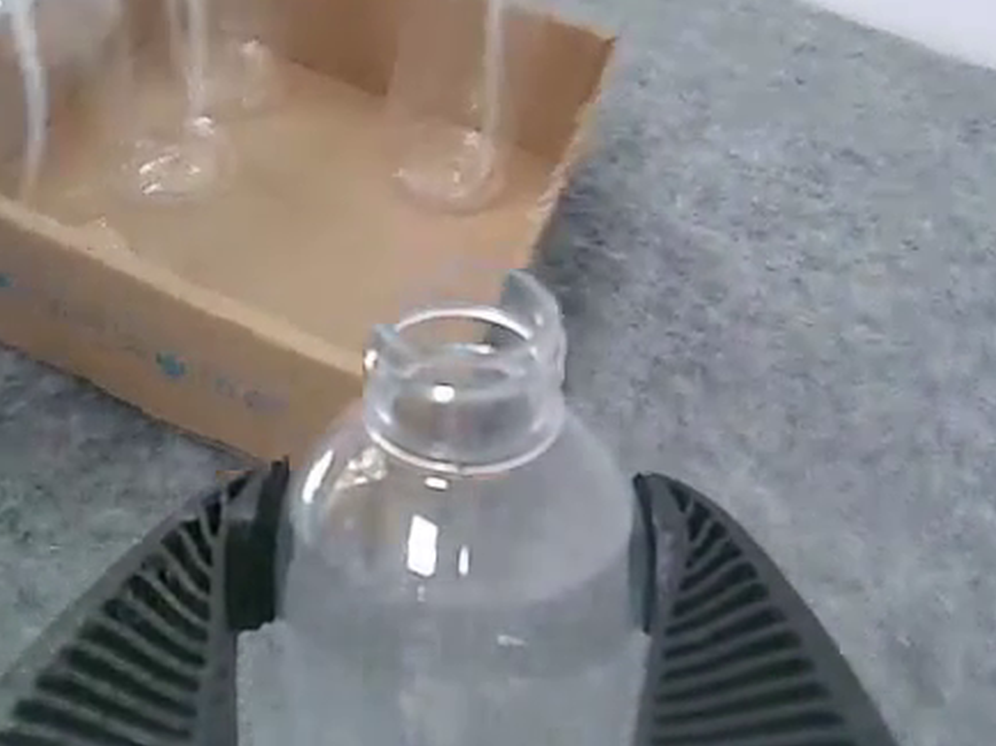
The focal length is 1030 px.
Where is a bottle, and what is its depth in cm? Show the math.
Pixel: (524, 517)
Edges: (285, 555), (629, 555)
Size in the image = 629 - 285 = 344 px
Actual size ≈ 4.0 cm
Depth = focal length * actual size / size in the image = 1030 * 4.0 / 344 = 12.0 cm
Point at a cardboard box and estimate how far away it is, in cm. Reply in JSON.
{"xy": [230, 327], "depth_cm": 21.5}
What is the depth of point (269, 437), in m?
0.245
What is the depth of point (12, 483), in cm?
24.5
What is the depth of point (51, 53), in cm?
21.6
